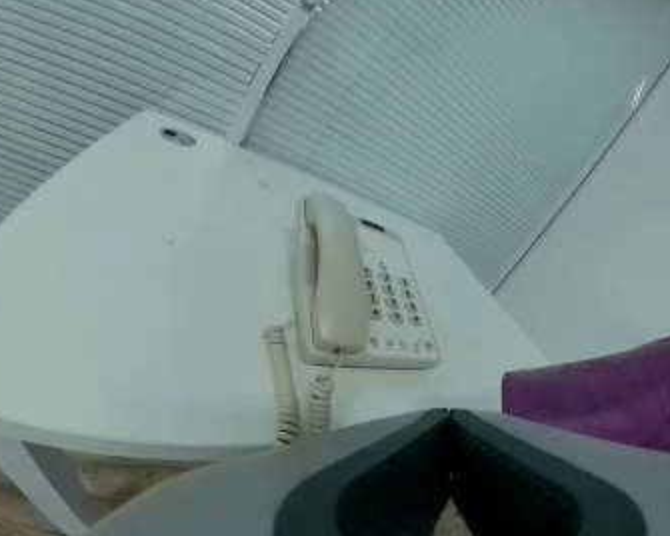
[request] is the spot at (401, 173) more distant from the lens than the spot at (217, 173)
[reply] yep
[request] What depth would a depth sensor at the camera report for the spot at (397, 147) in inches?
[reply] 29.0
[request] Which is further into the scene, the spot at (653, 279) or the spot at (583, 231)?
[reply] spot at (583, 231)
[request] dist the spot at (397, 147) to the spot at (217, 173) in inches?
[reply] 17.3
[request] How far is the spot at (541, 87) from where the picture was taken in inches?
[reply] 25.5
[request] How far is the spot at (507, 265) from me, looking through this camera in inches?
[reply] 43.4
[request] So how far is the spot at (507, 265) from the spot at (653, 279) in inches?
[reply] 22.9
